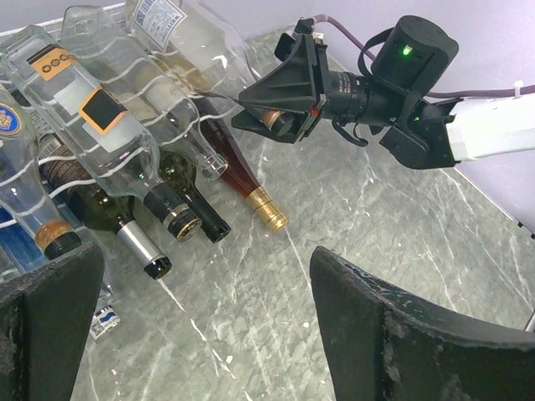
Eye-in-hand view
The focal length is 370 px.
Suppose the black cap at (68,239) gets bumped rightward in the photo. Does that move it toward the centre?
Yes.
Taking x to grow rightward, would the offset dx = x_centre - x_object for the bottle at (108,140) be negative or positive?
Positive.
Judged from the camera's view, is the sentence 'the bottle at (108,140) is not on the gripper's left' false or true?
False.
In normalised coordinates running from -1 at the right edge to +1 at the left edge, is the black cap at (68,239)'s horizontal coordinate negative or positive?
Positive.
